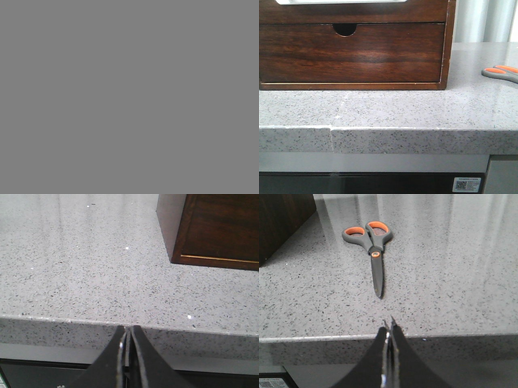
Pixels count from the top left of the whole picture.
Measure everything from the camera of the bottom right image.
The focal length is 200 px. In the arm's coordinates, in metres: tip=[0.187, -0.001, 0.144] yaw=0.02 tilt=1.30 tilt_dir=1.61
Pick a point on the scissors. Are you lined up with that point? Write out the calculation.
Scissors: at (374, 247)
Where the gripper would land if lowered straight down: (395, 375)
Error right in the picture ≈ -0.022 m
Error up in the picture ≈ 0.186 m
Picture right, in the arm's axes = (cos(yaw), sin(yaw)) = (cos(0.02), sin(0.02)) = (1.000, 0.020)
Picture up, in the arm's axes = (-sin(yaw), cos(yaw)) = (-0.020, 1.000)
Move = error right · picture right + error up · picture up = -0.022 · (1.000, 0.020) + 0.186 · (-0.020, 1.000) = (-0.026, 0.186) m
New position = tip + move = (0.187, -0.001) + (-0.026, 0.186) = (0.161, 0.185) m
Distance to move = √((-0.026)² + 0.186²) = 0.188 m
Lined up (within 0.02 m)? 0.188 ≥ 0.02, so no
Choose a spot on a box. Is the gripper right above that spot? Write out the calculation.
Box: at (279, 218)
Where the gripper would land if lowered straight down: (395, 375)
Error right in the picture ≈ -0.171 m
Error up in the picture ≈ 0.247 m
Picture right, in the arm's axes = (cos(yaw), sin(yaw)) = (cos(0.02), sin(0.02)) = (1.000, 0.020)
Picture up, in the arm's axes = (-sin(yaw), cos(yaw)) = (-0.020, 1.000)
Move = error right · picture right + error up · picture up = -0.171 · (1.000, 0.020) + 0.247 · (-0.020, 1.000) = (-0.176, 0.244) m
New position = tip + move = (0.187, -0.001) + (-0.176, 0.244) = (0.011, 0.243) m
Distance to move = √((-0.176)² + 0.244²) = 0.301 m
Lined up (within 0.02 m)? 0.301 ≥ 0.02, so no
